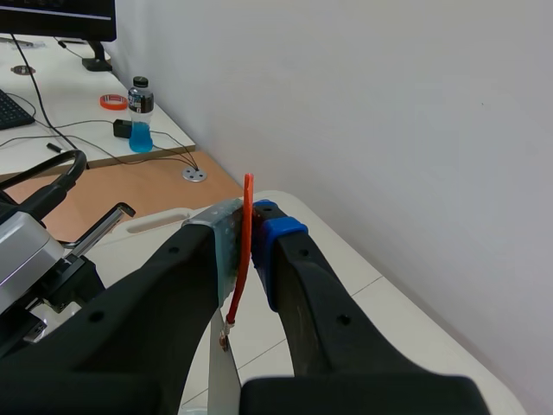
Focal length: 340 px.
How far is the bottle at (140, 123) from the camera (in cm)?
102.0
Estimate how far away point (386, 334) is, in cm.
49.1
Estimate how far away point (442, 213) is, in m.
0.600
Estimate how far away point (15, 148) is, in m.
0.910
